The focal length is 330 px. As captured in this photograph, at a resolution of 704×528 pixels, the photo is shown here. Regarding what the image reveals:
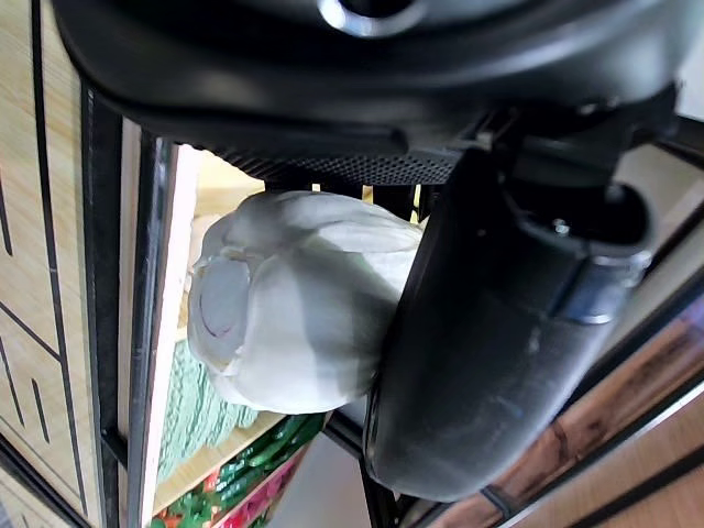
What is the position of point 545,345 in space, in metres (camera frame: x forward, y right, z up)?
(0.050, 0.026, -0.010)

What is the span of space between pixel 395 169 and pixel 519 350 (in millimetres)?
48

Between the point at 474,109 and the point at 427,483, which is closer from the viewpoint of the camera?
the point at 474,109

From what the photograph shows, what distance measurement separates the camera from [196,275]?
8.9 centimetres

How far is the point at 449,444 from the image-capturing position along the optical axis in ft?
0.218

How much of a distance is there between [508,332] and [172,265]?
27.6 cm

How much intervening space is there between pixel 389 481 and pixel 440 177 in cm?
7.3

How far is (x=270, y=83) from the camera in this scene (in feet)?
0.152

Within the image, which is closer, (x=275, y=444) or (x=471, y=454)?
(x=471, y=454)

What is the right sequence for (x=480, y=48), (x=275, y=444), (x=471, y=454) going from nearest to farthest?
1. (x=480, y=48)
2. (x=471, y=454)
3. (x=275, y=444)

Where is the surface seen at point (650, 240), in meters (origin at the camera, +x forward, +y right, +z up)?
(0.045, 0.038, 0.005)

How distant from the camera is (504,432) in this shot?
61 mm

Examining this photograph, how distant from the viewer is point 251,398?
7.6cm

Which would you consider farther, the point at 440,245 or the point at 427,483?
the point at 427,483

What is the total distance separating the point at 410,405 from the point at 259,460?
86.8 centimetres

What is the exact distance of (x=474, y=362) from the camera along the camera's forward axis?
2.17 inches

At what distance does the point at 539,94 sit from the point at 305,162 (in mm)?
46

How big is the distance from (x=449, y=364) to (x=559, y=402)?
0.020 m

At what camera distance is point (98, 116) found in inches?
8.56

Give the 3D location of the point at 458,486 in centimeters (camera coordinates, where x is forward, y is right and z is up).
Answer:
(7.4, 2.0, -4.6)

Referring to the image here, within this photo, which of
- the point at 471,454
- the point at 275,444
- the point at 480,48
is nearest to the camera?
the point at 480,48

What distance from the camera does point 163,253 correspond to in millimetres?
250

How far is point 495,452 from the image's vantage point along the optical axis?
0.065m
